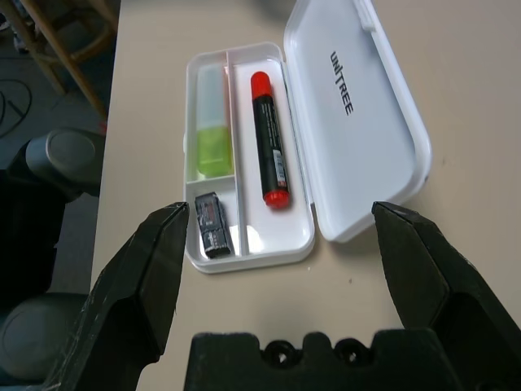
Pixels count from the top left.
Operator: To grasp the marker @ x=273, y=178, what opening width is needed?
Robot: My estimate is 1.7 cm.
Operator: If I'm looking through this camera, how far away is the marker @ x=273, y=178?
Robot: Roughly 21.8 cm from the viewpoint.
